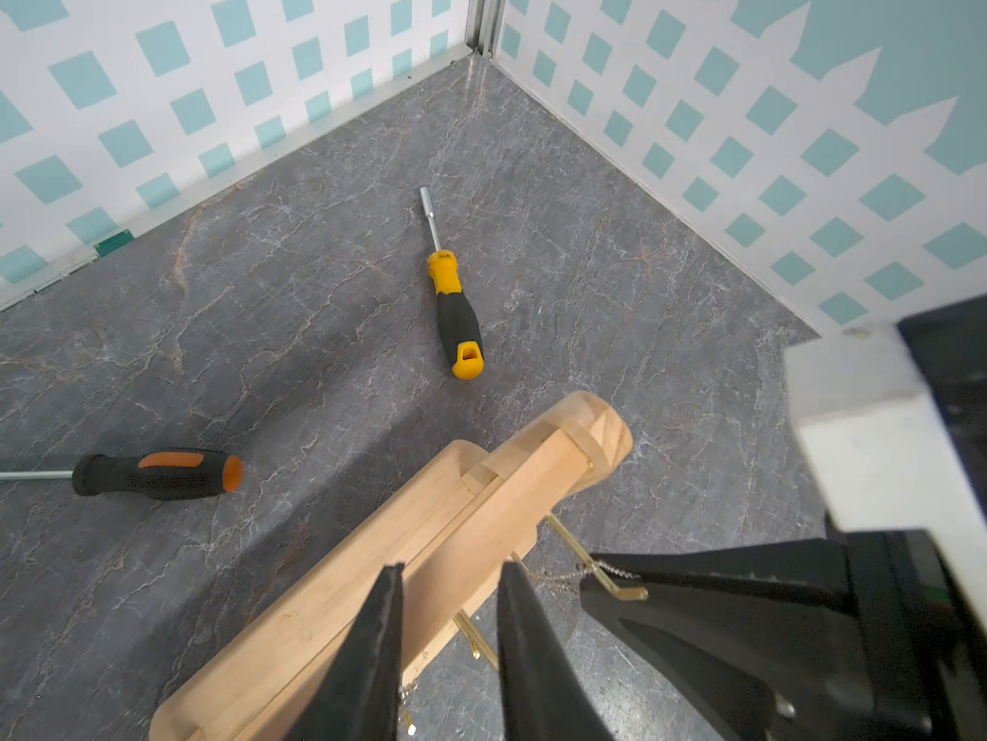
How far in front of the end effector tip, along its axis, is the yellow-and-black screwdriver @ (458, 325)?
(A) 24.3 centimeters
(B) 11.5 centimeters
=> (A) 24.3 centimeters
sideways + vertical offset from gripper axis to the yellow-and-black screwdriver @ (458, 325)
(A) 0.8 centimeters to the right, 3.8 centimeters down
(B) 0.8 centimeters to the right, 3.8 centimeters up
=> (A) 0.8 centimeters to the right, 3.8 centimeters down
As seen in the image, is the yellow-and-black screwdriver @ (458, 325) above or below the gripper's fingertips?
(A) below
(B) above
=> (B) above
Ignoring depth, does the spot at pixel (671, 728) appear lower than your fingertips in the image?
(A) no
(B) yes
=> (B) yes
